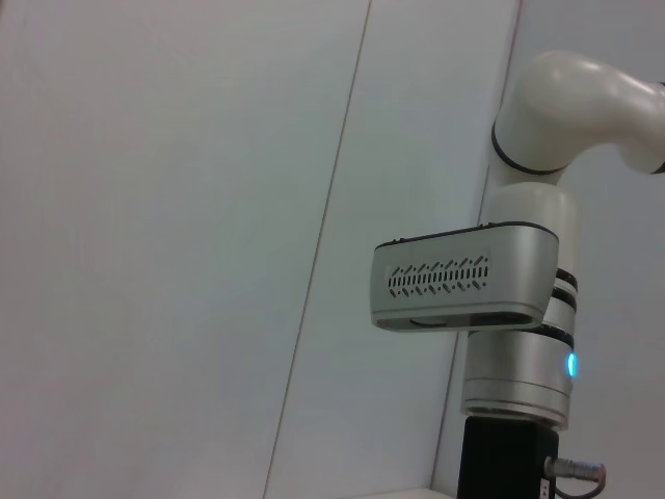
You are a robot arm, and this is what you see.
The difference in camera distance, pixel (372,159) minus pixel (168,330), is 21.7cm.
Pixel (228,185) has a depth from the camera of 61.3cm.
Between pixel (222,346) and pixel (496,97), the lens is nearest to pixel (222,346).
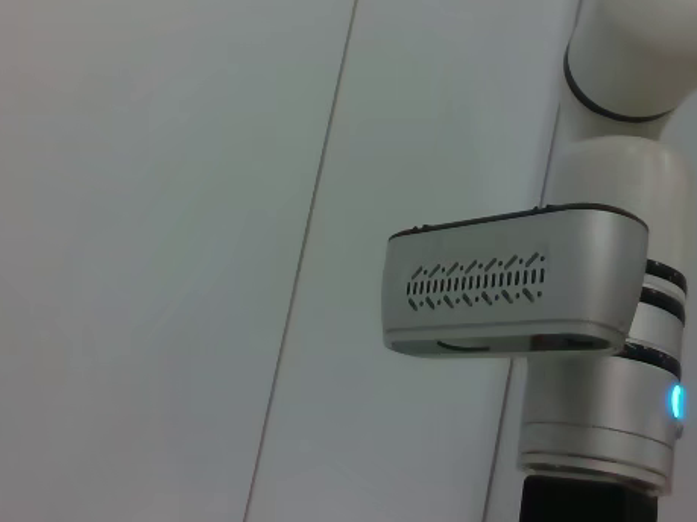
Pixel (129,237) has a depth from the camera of 58.6cm.
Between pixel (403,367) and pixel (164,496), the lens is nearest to pixel (164,496).
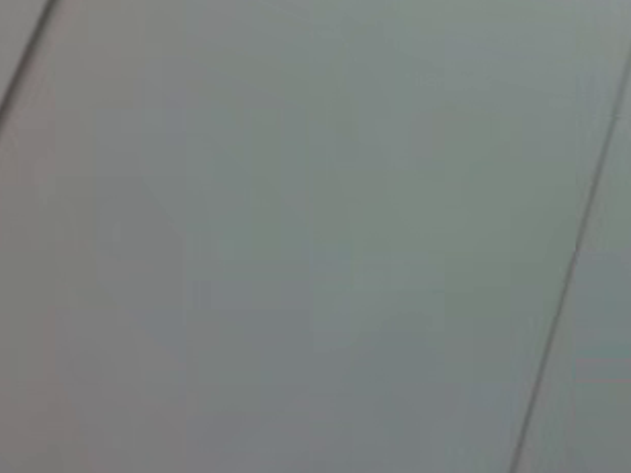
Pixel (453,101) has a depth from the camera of 68.7cm.
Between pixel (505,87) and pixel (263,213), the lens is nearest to pixel (263,213).
